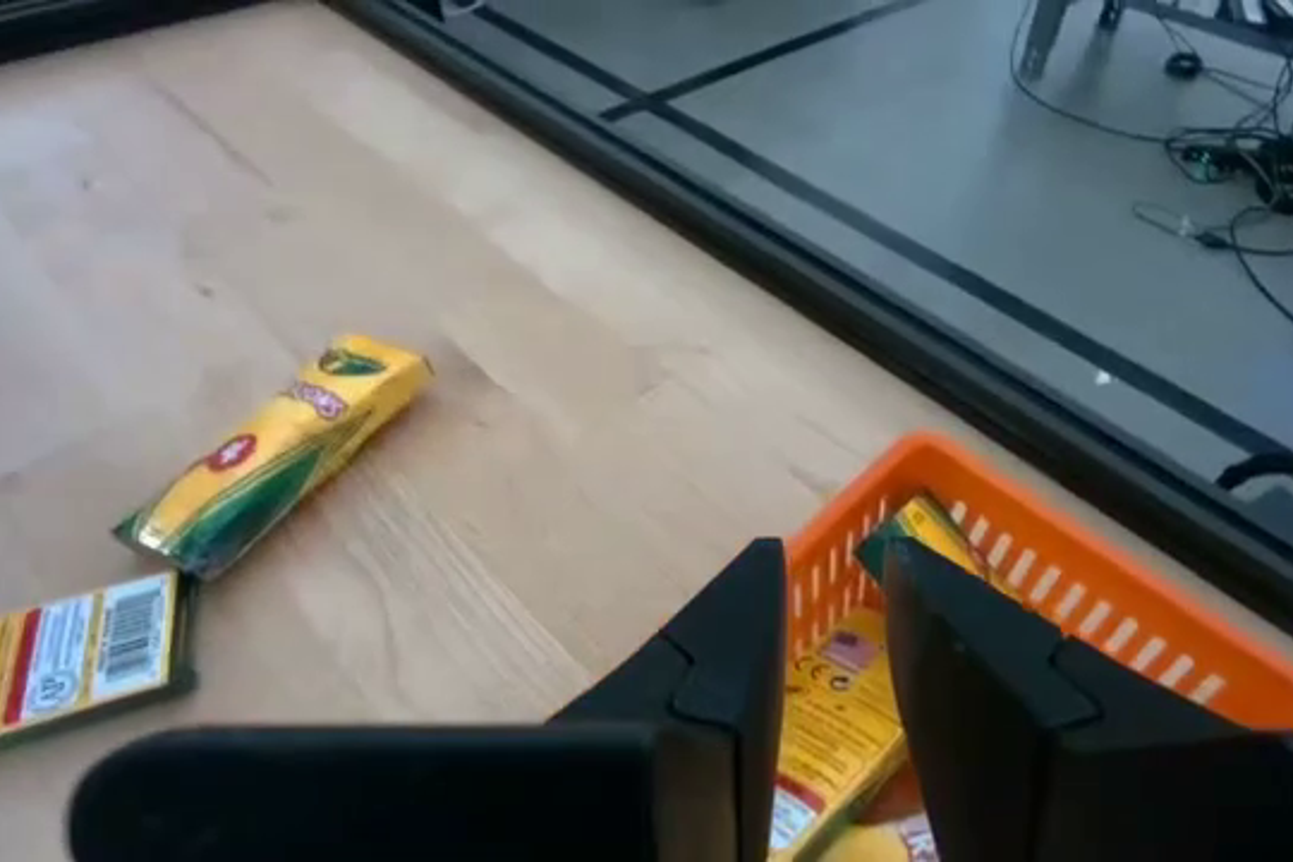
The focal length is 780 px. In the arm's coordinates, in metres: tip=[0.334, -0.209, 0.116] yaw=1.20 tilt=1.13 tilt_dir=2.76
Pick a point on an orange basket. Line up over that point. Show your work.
Orange basket: at (1081, 585)
Spot straight below the gripper: (796, 777)
Offset right in the picture ≈ 0.072 m
Offset up in the picture ≈ 0.045 m
Picture right, in the arm's axes = (cos(yaw), sin(yaw)) = (cos(1.20), sin(1.20)) = (0.362, 0.932)
Picture up, in the arm's axes = (-sin(yaw), cos(yaw)) = (-0.932, 0.362)
Move = offset right × picture right + offset up × picture up = 0.072 × (0.362, 0.932) + 0.045 × (-0.932, 0.362) = (-0.016, 0.083) m
Goal = tip + move = (0.334, -0.209) + (-0.016, 0.083) = (0.318, -0.126) m
Length of the move = √((-0.016)² + 0.083²) = 0.085 m
Lined up before moving (within 0.02 m)? 0.085 ≥ 0.02, so no
